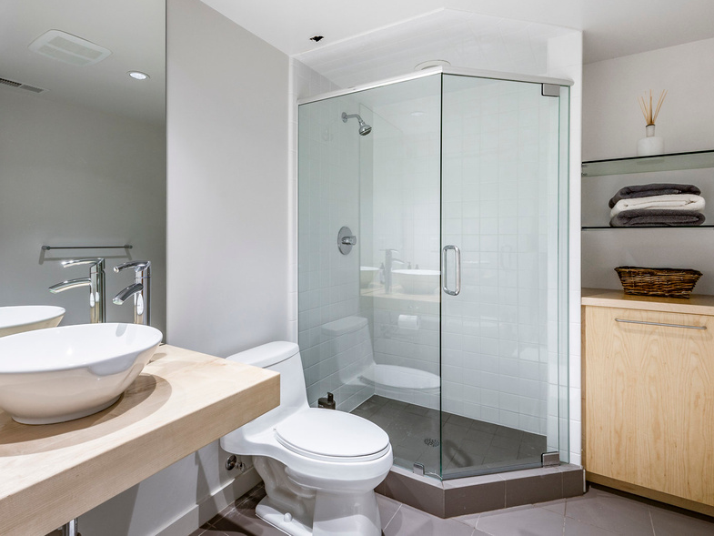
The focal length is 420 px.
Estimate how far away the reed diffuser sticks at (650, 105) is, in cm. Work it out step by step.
Edge pixels: (664, 89), (649, 126)
Physical size ≈ 21.2 cm
Size in pixels = √((664 − 649)² + (126 − 89)²) = 40 px
Distance = focal length × physical size / size in pixels = 420 × 21.2 / 40 = 222.6 cm
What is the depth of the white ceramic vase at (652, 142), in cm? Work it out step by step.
Edge pixels: (650, 124), (650, 155)
Physical size ≈ 15.4 cm
Size in pixels = 155 − 124 = 31 px
Distance = focal length × physical size / size in pixels = 420 × 15.4 / 31 = 208.6 cm
